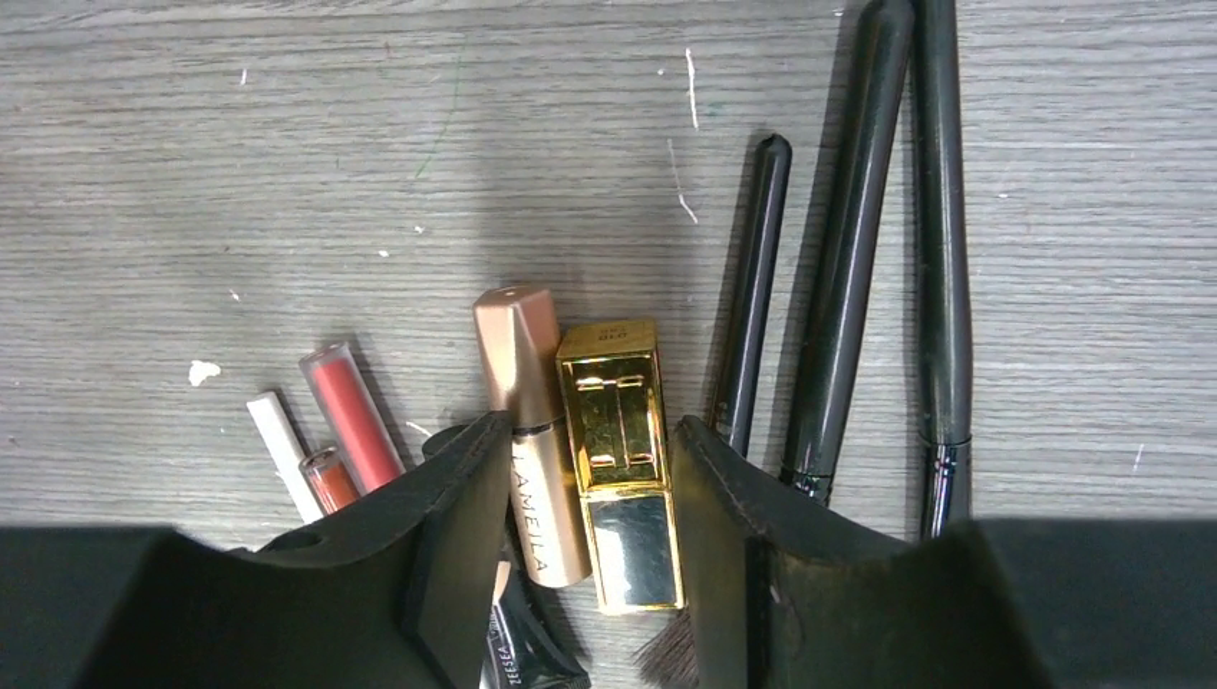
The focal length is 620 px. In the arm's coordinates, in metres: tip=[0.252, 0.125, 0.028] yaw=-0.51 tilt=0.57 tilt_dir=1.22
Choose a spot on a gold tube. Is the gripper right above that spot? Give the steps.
Gold tube: at (610, 350)
Going straight down, the gripper lands at: (588, 427)
Gap right in the picture ≈ 0.005 m
Gap up in the picture ≈ 0.019 m
Picture right, in the arm's axes = (cos(yaw), sin(yaw)) = (cos(-0.51), sin(-0.51)) = (0.873, -0.488)
Picture up, in the arm's axes = (-sin(yaw), cos(yaw)) = (0.488, 0.873)
Move = gap right × picture right + gap up × picture up = 0.005 × (0.873, -0.488) + 0.019 × (0.488, 0.873) = (0.014, 0.014) m
Target = tip + move = (0.252, 0.125) + (0.014, 0.014) = (0.266, 0.139) m
Length of the move = √(0.014² + 0.014²) = 0.01980 m
Lined up (within 0.02 m)? 0.01980 < 0.02, so yes
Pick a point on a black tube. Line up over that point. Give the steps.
Black tube: at (843, 345)
Going straight down, the gripper lands at: (588, 427)
Gap right in the picture ≈ 0.059 m
Gap up in the picture ≈ 0.021 m
Picture right, in the arm's axes = (cos(yaw), sin(yaw)) = (cos(-0.51), sin(-0.51)) = (0.873, -0.488)
Picture up, in the arm's axes = (-sin(yaw), cos(yaw)) = (0.488, 0.873)
Move = gap right × picture right + gap up × picture up = 0.059 × (0.873, -0.488) + 0.021 × (0.488, 0.873) = (0.062, -0.010) m
Target = tip + move = (0.252, 0.125) + (0.062, -0.010) = (0.314, 0.115) m
Length of the move = √(0.062² + (-0.010)²) = 0.063 m
Already lined up (within 0.02 m)? 0.063 ≥ 0.02, so no
